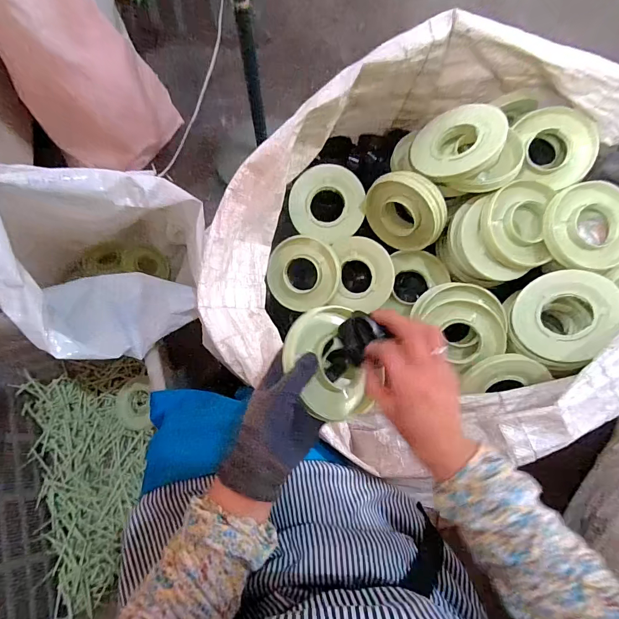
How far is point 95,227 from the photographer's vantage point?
944mm

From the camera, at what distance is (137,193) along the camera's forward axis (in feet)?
1.922

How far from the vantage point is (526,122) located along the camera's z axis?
24.62 inches

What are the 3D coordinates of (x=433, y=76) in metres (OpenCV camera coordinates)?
(0.189, -0.356, 0.600)

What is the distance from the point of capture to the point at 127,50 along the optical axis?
956 millimetres

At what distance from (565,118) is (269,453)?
652 mm

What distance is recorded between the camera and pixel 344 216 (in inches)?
25.81

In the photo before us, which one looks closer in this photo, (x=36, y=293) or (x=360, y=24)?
(x=36, y=293)

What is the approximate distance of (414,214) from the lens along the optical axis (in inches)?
23.66

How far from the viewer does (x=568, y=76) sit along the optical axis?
0.543 m

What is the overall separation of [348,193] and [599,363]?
0.433 metres

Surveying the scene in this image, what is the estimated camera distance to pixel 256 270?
2.026 ft

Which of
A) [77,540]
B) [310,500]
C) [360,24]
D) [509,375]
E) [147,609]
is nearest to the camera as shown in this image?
[147,609]

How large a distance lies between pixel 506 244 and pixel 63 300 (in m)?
0.778

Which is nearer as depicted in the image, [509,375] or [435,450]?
[435,450]

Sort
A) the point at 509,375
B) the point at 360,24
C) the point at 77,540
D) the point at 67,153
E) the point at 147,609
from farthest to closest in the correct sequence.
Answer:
the point at 360,24, the point at 67,153, the point at 77,540, the point at 509,375, the point at 147,609

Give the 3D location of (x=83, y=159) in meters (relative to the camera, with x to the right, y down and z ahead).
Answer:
(-0.706, -0.465, 1.148)

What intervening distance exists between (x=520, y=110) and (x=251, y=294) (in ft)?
1.858

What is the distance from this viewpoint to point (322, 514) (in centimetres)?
43.0

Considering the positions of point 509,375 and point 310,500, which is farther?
point 509,375

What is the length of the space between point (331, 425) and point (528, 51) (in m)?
0.580

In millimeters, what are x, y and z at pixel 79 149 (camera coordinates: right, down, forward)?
(-703, -483, 1123)

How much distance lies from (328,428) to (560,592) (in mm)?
271
